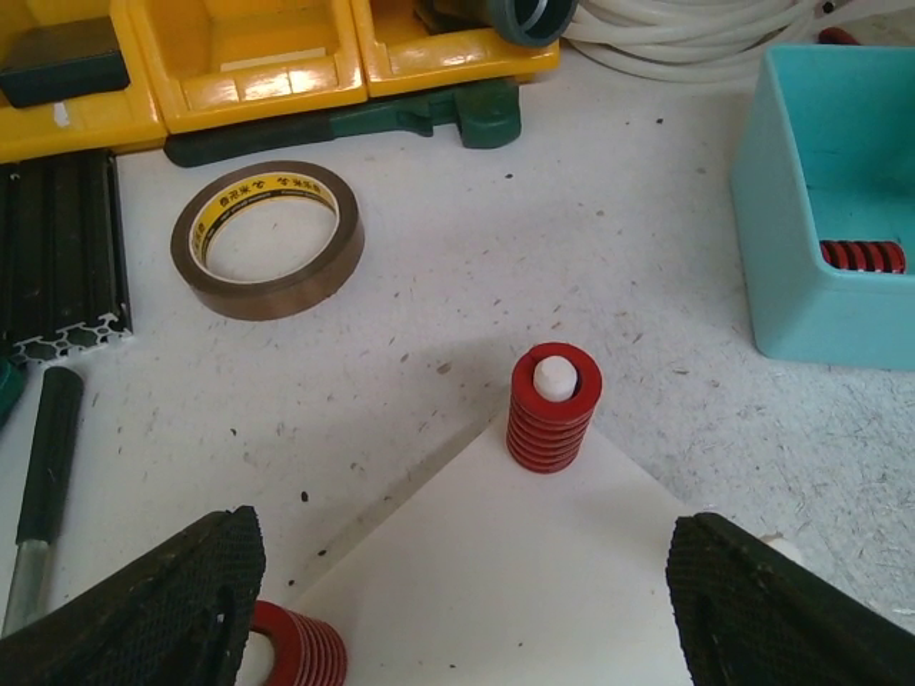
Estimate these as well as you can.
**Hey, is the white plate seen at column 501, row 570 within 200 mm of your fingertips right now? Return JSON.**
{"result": true}

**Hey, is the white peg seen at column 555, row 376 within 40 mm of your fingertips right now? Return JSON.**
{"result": false}

